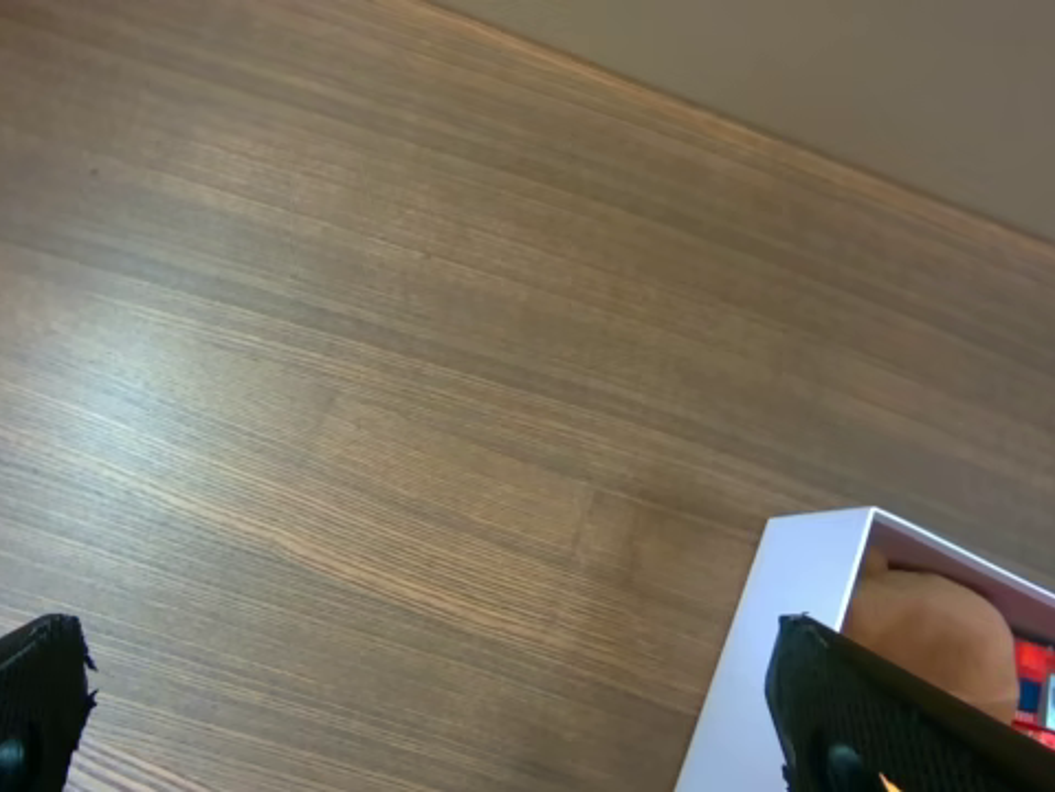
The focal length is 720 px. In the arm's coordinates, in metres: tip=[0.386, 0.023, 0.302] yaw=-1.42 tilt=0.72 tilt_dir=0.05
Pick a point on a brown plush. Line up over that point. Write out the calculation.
Brown plush: pixel (922, 619)
Spot straight below the gripper: (374, 600)
Error right in the image ≈ 0.266 m
Error up in the image ≈ -0.005 m
Image right, in the arm's axes = (cos(yaw), sin(yaw)) = (cos(-1.42), sin(-1.42)) = (0.150, -0.989)
Image up, in the arm's axes = (-sin(yaw), cos(yaw)) = (0.989, 0.150)
Move = error right × image right + error up × image up = 0.266 × (0.150, -0.989) + (-0.005) × (0.989, 0.150) = (0.035, -0.264) m
Target = tip + move = (0.386, 0.023) + (0.035, -0.264) = (0.421, -0.241) m
Length of the move = √(0.035² + (-0.264)²) = 0.266 m
Lined up before moving (within 0.02 m)? 0.266 ≥ 0.02, so no
